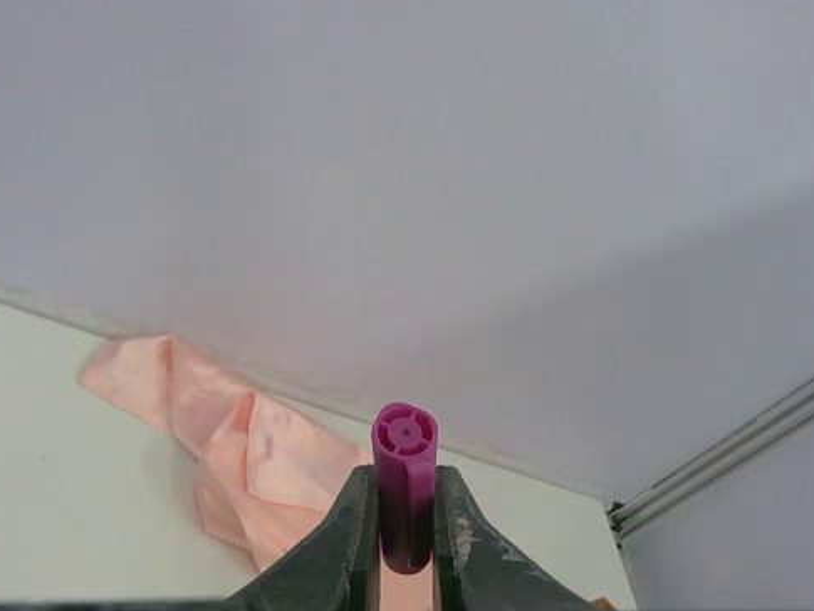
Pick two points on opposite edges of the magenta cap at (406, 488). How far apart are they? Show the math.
Actual size ≈ 1.1 cm
Endpoints: (378, 488), (433, 488)
Size in pixels = 433 - 378 = 55 px
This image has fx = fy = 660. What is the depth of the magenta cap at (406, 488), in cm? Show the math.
Distance = focal length × actual size / size in pixels = 660 × 1.1 / 55 = 13.2 cm
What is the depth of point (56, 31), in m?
0.42
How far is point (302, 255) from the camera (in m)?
0.58
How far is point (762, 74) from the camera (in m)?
0.51
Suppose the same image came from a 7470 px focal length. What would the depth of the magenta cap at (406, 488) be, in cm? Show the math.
Distance = focal length × actual size / size in pixels = 7470 × 1.1 / 55 = 149.4 cm
